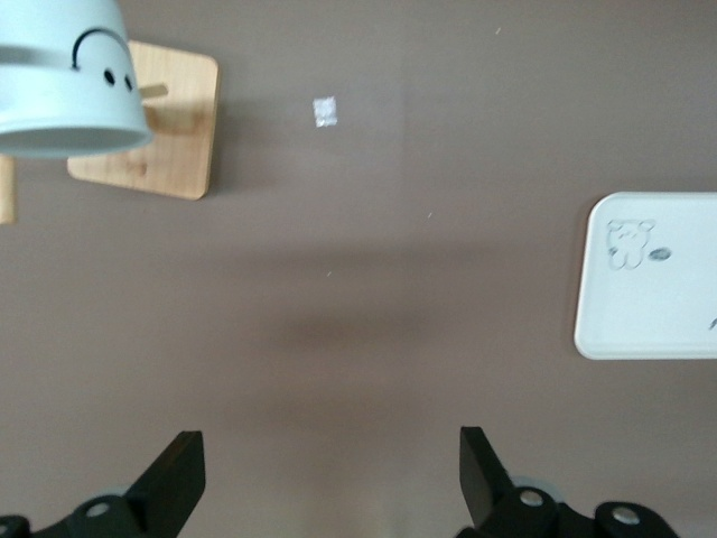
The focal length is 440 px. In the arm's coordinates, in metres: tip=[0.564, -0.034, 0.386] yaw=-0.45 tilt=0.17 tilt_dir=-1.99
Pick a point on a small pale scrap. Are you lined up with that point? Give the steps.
Small pale scrap: pixel (325, 107)
Spot straight below the gripper: (351, 244)
Gap right in the image ≈ -0.025 m
Gap up in the image ≈ 0.162 m
Image right, in the arm's axes = (cos(yaw), sin(yaw)) = (cos(-0.45), sin(-0.45)) = (0.900, -0.435)
Image up, in the arm's axes = (-sin(yaw), cos(yaw)) = (0.435, 0.900)
Move = gap right · image right + gap up · image up = -0.025 · (0.900, -0.435) + 0.162 · (0.435, 0.900) = (0.048, 0.157) m
Target = tip + move = (0.564, -0.034) + (0.048, 0.157) = (0.612, 0.123) m
Length of the move = √(0.048² + 0.157²) = 0.164 m
Lined up (within 0.02 m)? 0.164 ≥ 0.02, so no
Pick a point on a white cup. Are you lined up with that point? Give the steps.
White cup: pixel (71, 101)
Spot straight below the gripper: (351, 244)
Gap right in the image ≈ -0.144 m
Gap up in the image ≈ 0.137 m
Image right, in the arm's axes = (cos(yaw), sin(yaw)) = (cos(-0.45), sin(-0.45)) = (0.900, -0.435)
Image up, in the arm's axes = (-sin(yaw), cos(yaw)) = (0.435, 0.900)
Move = gap right · image right + gap up · image up = -0.144 · (0.900, -0.435) + 0.137 · (0.435, 0.900) = (-0.070, 0.186) m
Target = tip + move = (0.564, -0.034) + (-0.070, 0.186) = (0.494, 0.152) m
Length of the move = √((-0.070)² + 0.186²) = 0.199 m
Lined up (within 0.02 m)? 0.199 ≥ 0.02, so no
